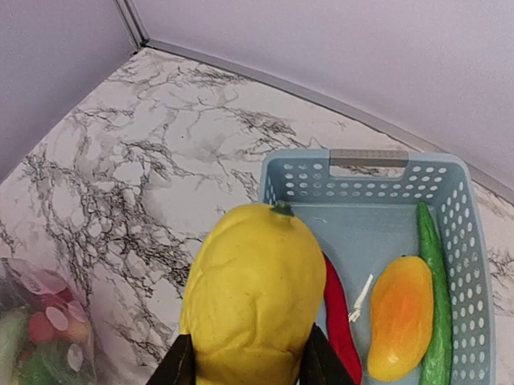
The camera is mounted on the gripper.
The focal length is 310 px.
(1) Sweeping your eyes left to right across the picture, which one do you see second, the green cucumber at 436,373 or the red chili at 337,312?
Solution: the green cucumber
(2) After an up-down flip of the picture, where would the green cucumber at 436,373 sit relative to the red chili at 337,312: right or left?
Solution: right
